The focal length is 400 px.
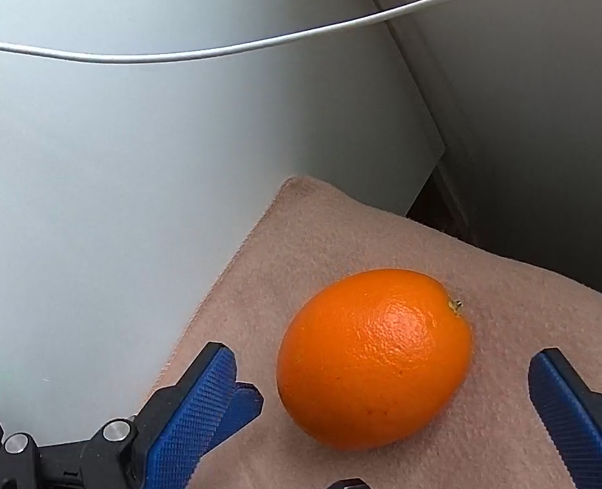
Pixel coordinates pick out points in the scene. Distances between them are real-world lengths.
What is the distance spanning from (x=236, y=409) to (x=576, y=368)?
139 mm

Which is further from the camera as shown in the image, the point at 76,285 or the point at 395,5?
the point at 395,5

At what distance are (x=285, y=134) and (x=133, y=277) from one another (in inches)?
5.01

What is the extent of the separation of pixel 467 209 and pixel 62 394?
0.429 meters

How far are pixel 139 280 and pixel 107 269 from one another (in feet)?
0.071

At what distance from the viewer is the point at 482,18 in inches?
7.74

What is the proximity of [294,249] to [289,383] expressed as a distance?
10.5cm

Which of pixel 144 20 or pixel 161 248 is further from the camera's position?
pixel 161 248

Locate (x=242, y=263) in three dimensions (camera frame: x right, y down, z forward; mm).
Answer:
(-37, 12, 248)

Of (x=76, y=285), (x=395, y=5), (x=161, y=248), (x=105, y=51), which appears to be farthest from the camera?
(x=395, y=5)

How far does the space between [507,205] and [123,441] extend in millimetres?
387

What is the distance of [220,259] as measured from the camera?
0.247 metres

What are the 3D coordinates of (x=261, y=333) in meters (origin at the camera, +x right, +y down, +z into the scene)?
(-0.023, 0.049, 0.215)

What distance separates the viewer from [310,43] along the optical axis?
0.762 feet

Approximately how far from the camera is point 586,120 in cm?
19.7

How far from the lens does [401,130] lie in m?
0.315

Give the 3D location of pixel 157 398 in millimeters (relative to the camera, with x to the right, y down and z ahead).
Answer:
(-37, 37, 89)

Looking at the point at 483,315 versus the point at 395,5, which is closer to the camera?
the point at 483,315

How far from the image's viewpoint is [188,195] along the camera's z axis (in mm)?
219

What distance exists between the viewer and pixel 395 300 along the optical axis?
124 mm

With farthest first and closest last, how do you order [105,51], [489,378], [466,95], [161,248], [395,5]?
[466,95]
[395,5]
[161,248]
[105,51]
[489,378]

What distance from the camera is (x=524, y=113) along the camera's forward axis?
0.788ft

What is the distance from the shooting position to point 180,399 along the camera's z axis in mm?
89
